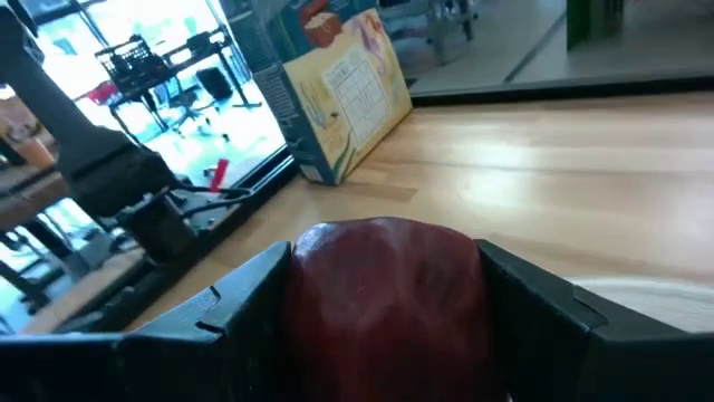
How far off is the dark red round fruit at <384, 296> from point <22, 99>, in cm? Somewhere around 51 cm.
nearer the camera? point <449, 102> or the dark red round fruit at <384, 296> The dark red round fruit at <384, 296>, by the look of it.
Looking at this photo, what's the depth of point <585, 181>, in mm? I'd estimate 315 mm.
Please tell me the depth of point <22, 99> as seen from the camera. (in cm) I'd say 40 cm.
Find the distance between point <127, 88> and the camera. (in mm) The depth is 3124 mm.
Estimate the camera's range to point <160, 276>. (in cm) 41 cm or so.
